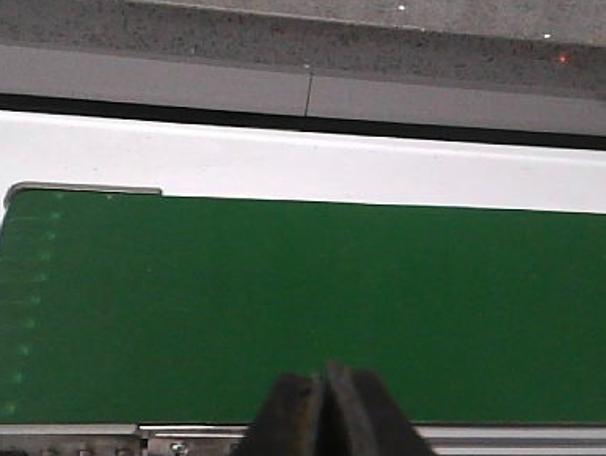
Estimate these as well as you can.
Prompt: How far does pixel (600, 291) lie from the point of view of this shot?
Response: 400 millimeters

Prompt: Let me know the depth of pixel (137, 307).
Response: 357 millimeters

Prompt: What distance separates pixel (602, 444) from pixel (94, 205)?
Response: 273 millimeters

Prompt: How much distance separates the camera from pixel (416, 99)?
Response: 610 millimeters

Prompt: What's the distance from my viewpoint to pixel (352, 280)?
Response: 386 millimeters

